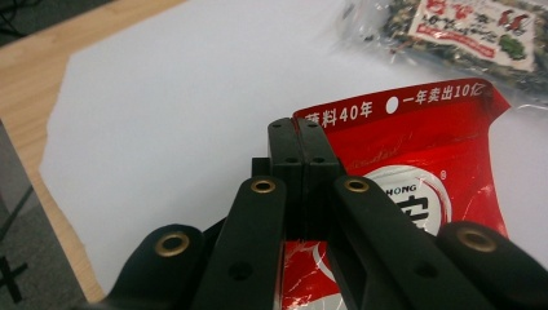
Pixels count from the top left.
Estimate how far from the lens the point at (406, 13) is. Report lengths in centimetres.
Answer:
29.9
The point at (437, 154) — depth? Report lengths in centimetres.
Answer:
18.9
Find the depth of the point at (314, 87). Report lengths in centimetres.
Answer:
27.1
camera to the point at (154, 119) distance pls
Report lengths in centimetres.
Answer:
24.8
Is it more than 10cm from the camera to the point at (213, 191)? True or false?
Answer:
True.
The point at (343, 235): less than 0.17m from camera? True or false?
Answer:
True.
